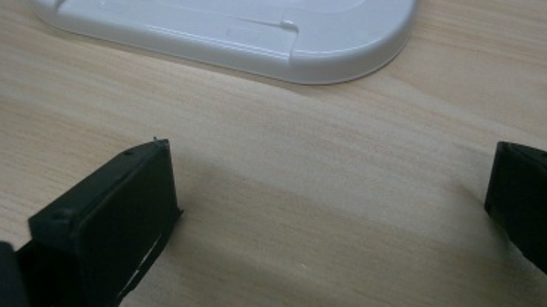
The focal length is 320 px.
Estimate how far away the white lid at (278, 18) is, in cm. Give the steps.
Actual size ≈ 14.5 cm
Edge pixels: (42, 18), (411, 18)
Size in the image = 411 − 42 = 369 px
Distance = focal length × actual size ÷ size in the image = 320 × 14.5 ÷ 369 = 12.6 cm
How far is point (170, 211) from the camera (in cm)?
8.0
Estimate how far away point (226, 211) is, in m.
0.097
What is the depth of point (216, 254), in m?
0.091
